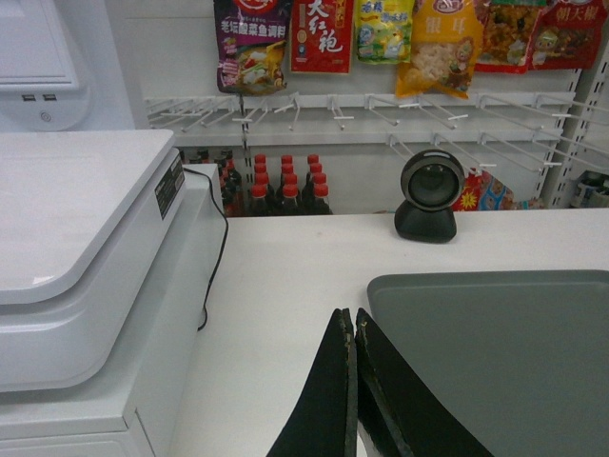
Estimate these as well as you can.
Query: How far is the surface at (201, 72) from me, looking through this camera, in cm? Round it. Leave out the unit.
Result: 93
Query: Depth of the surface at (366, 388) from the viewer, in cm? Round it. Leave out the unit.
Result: 8
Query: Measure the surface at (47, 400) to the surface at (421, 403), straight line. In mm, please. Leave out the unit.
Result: 250
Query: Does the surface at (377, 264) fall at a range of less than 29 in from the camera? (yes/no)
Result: yes
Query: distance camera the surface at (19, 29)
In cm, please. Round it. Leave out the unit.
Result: 40
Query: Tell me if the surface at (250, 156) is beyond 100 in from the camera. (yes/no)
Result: no
